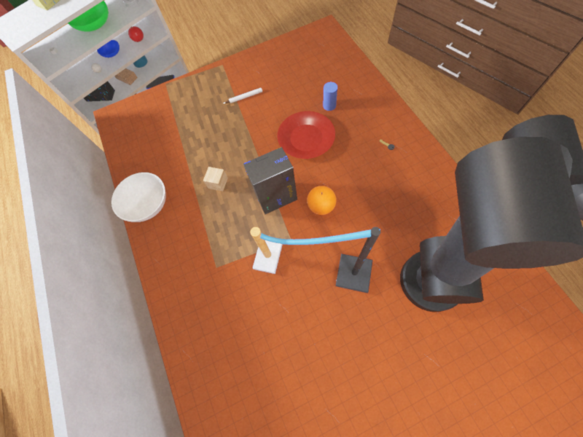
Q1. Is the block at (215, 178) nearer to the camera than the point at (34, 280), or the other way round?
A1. The point at (34, 280)

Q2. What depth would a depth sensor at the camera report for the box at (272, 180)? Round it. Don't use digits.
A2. Seventy centimetres

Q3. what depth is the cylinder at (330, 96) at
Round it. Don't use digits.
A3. Ninety-one centimetres

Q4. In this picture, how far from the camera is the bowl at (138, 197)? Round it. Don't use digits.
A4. Eighty-nine centimetres

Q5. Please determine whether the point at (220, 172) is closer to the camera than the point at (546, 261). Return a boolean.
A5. False

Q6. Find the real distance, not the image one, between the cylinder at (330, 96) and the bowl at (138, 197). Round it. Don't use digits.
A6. Sixty-three centimetres

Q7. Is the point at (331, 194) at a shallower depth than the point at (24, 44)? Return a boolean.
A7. True

